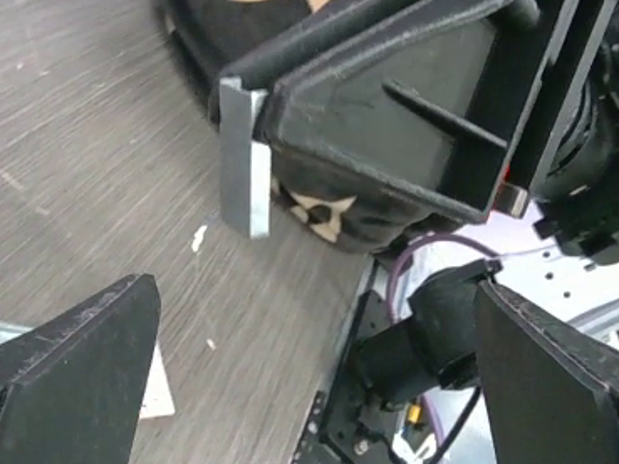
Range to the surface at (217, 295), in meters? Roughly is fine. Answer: Roughly 0.50 m
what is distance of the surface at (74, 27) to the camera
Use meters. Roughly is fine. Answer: Roughly 0.54 m
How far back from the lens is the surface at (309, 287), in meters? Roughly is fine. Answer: Roughly 0.60 m
